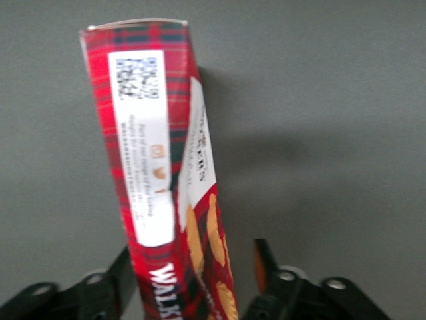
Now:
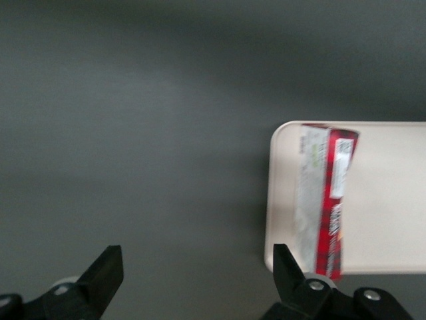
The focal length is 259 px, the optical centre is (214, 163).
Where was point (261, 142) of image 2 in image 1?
out of view
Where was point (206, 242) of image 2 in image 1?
[406, 279]
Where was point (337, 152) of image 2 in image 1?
out of view
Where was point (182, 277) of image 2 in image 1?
out of view
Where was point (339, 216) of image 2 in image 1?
out of view
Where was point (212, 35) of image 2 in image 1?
out of view
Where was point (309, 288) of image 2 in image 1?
on the gripper
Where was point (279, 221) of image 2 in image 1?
out of view
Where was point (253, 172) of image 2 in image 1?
out of view
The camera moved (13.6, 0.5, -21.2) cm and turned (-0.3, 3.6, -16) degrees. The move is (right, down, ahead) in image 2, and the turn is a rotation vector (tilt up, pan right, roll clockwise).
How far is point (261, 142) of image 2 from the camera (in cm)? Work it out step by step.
Match in image 1: out of view, so can't triangulate
Estimated depth ≈ 42.2 cm
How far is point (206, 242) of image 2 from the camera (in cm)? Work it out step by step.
Match in image 1: (406, 279)
Lens distortion: small
With the camera's turn undone = (406, 279) rotated by (0.3, -3.6, 16) degrees = (345, 317)
Parallax in x = 345 - 206 = 139 px
Pixels from centre = 345 - 214 = 131 px
Depth = (focal length · move right - pixels from centre · move ahead) / parallax = (259 · 13.6 - 131 · (-21.2)) / 139 = (3522.4 - (-2777.2)) / 139 = 6299.6 / 139 = 45.3 cm
